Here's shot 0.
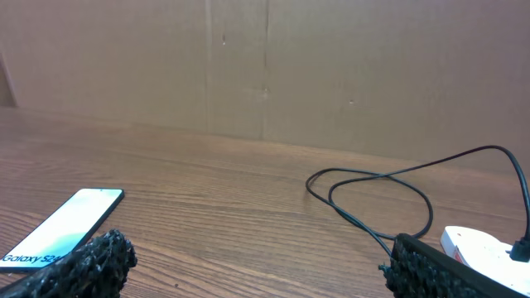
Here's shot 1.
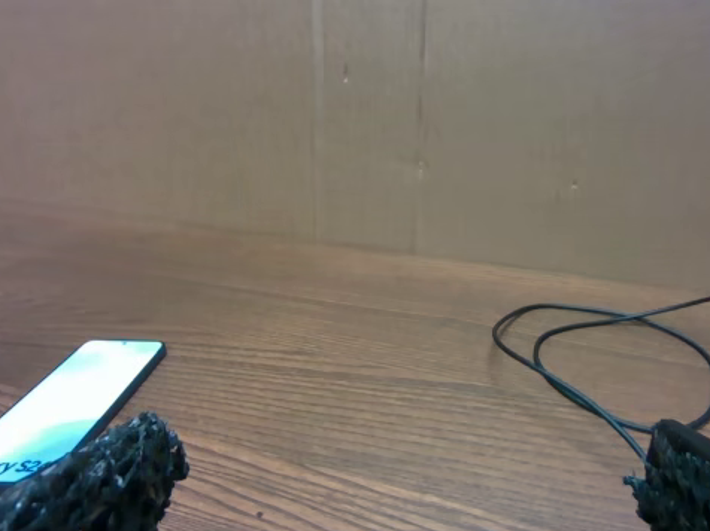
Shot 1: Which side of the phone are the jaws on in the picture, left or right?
right
